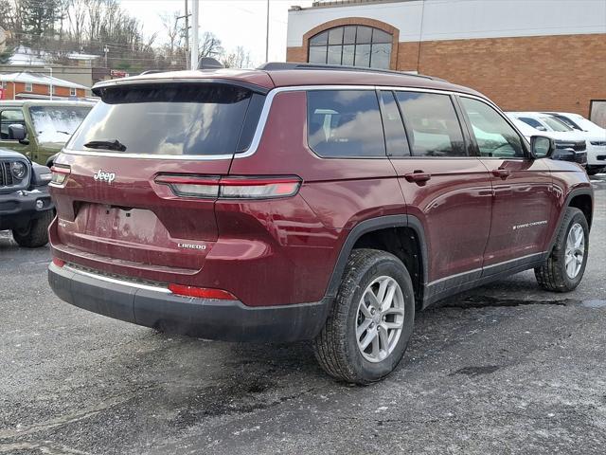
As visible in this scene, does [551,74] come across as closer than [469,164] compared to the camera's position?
No

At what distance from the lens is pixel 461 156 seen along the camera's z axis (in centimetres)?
439

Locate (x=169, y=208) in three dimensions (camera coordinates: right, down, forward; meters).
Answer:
(-0.66, -0.10, 3.15)

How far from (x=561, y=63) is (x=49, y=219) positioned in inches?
1067

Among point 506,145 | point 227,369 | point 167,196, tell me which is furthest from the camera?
point 506,145

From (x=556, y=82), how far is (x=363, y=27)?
1080 centimetres

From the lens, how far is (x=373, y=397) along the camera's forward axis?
11.7ft

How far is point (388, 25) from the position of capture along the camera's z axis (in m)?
33.8

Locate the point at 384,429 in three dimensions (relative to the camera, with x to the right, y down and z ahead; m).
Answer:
(0.41, 1.02, 3.17)

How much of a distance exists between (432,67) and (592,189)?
92.8ft

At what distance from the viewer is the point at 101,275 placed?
11.5 feet

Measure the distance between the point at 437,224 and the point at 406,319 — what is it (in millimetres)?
653

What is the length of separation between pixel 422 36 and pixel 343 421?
32.3 meters

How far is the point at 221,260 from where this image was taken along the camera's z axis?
307cm

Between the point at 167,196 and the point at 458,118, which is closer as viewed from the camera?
the point at 167,196

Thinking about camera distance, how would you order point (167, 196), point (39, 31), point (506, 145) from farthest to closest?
point (39, 31) > point (506, 145) > point (167, 196)

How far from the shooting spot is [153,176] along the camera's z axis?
126 inches

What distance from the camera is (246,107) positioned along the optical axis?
323cm

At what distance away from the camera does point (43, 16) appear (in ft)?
242

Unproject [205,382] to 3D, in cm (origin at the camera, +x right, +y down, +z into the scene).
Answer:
(-58, 92, 374)

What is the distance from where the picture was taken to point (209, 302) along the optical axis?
3.12 metres

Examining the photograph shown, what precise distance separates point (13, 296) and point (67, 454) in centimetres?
307

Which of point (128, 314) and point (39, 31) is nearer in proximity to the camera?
point (128, 314)
